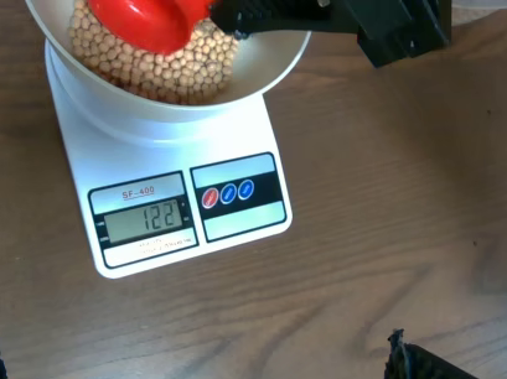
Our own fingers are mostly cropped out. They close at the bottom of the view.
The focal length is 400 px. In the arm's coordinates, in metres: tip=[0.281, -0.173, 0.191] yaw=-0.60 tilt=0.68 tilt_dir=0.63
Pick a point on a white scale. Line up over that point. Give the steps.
White scale: pixel (184, 197)
Spot straight below the gripper: (119, 318)
Error right in the picture: about 0.039 m
Error up in the picture: about 0.084 m
Picture right, in the arm's axes = (cos(yaw), sin(yaw)) = (cos(-0.60), sin(-0.60)) = (0.825, -0.565)
Picture up, in the arm's axes = (-sin(yaw), cos(yaw)) = (0.565, 0.825)
Move = error right * picture right + error up * picture up = 0.039 * (0.825, -0.565) + 0.084 * (0.565, 0.825) = (0.080, 0.047) m
Target = tip + move = (0.281, -0.173) + (0.080, 0.047) = (0.361, -0.126) m
Distance to move = sqrt(0.080^2 + 0.047^2) = 0.093 m
Lined up before the move (within 0.02 m)? 0.093 >= 0.02, so no
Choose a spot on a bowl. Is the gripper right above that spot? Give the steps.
Bowl: pixel (272, 50)
Spot straight below the gripper: (119, 318)
Error right in the picture: about 0.078 m
Error up in the picture: about 0.167 m
Picture right, in the arm's axes = (cos(yaw), sin(yaw)) = (cos(-0.60), sin(-0.60)) = (0.825, -0.565)
Picture up, in the arm's axes = (-sin(yaw), cos(yaw)) = (0.565, 0.825)
Move = error right * picture right + error up * picture up = 0.078 * (0.825, -0.565) + 0.167 * (0.565, 0.825) = (0.159, 0.094) m
Target = tip + move = (0.281, -0.173) + (0.159, 0.094) = (0.440, -0.079) m
Distance to move = sqrt(0.159^2 + 0.094^2) = 0.185 m
Lined up (within 0.02 m)? 0.185 >= 0.02, so no
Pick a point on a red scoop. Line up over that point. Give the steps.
Red scoop: pixel (153, 24)
Spot straight below the gripper: (119, 318)
Error right in the picture: about 0.004 m
Error up in the picture: about 0.173 m
Picture right, in the arm's axes = (cos(yaw), sin(yaw)) = (cos(-0.60), sin(-0.60)) = (0.825, -0.565)
Picture up, in the arm's axes = (-sin(yaw), cos(yaw)) = (0.565, 0.825)
Move = error right * picture right + error up * picture up = 0.004 * (0.825, -0.565) + 0.173 * (0.565, 0.825) = (0.101, 0.140) m
Target = tip + move = (0.281, -0.173) + (0.101, 0.140) = (0.382, -0.033) m
Distance to move = sqrt(0.101^2 + 0.140^2) = 0.173 m
Lined up before the move (within 0.02 m)? 0.173 >= 0.02, so no
